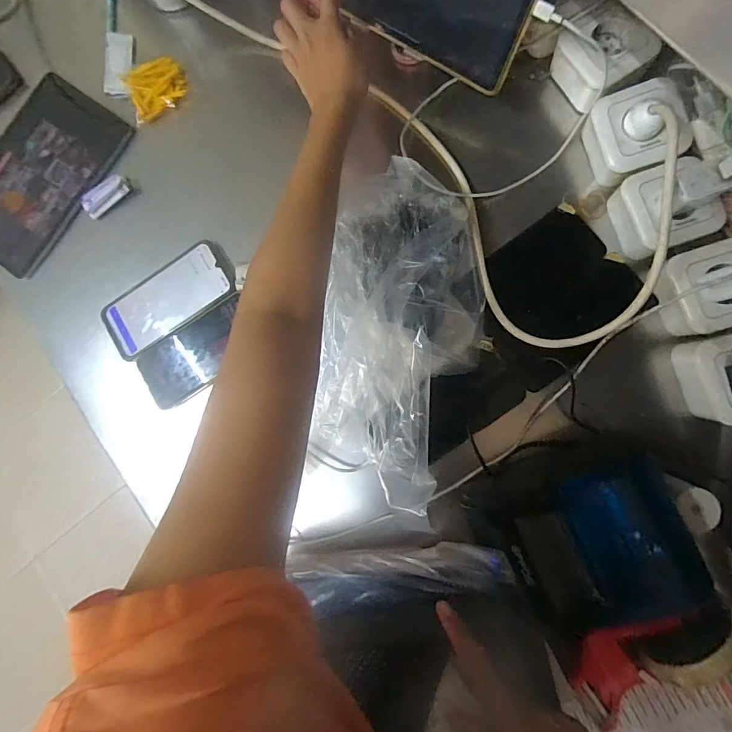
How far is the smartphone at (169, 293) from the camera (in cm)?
51.8
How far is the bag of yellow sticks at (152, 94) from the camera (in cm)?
56.3
